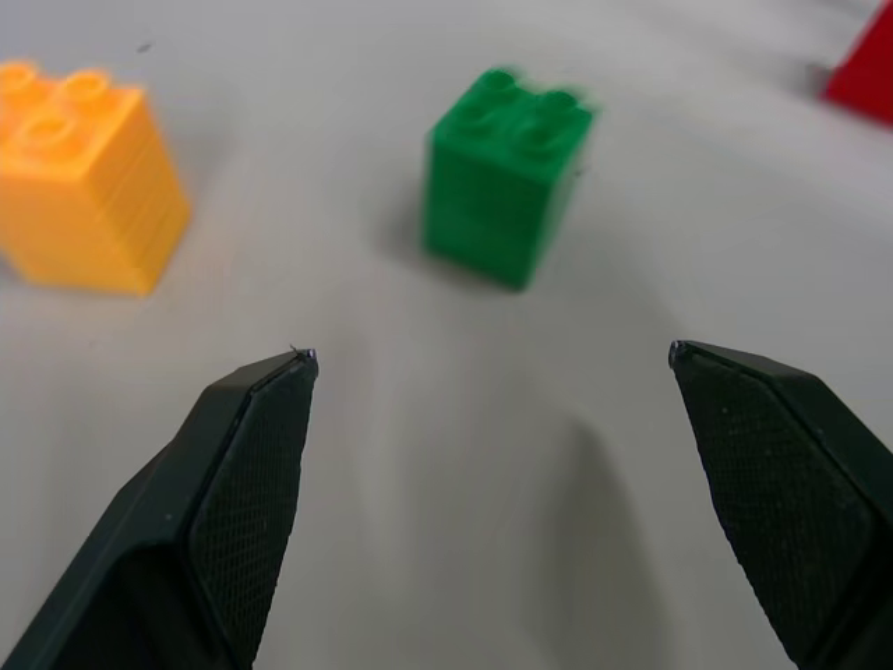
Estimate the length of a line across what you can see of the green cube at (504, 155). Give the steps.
Physical span ≈ 4.8 cm
Endpoints: (457, 264), (533, 88)
Span in the image = sqrt((533 - 457)^2 + (264 - 88)^2) = 192 px
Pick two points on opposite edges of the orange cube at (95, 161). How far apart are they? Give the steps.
Physical span ≈ 5.2 cm
Endpoints: (95, 70), (95, 289)
Span in the image = 289 - 70 = 219 px
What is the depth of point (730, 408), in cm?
8.2
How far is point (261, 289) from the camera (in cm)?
14.9
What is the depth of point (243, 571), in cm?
6.6
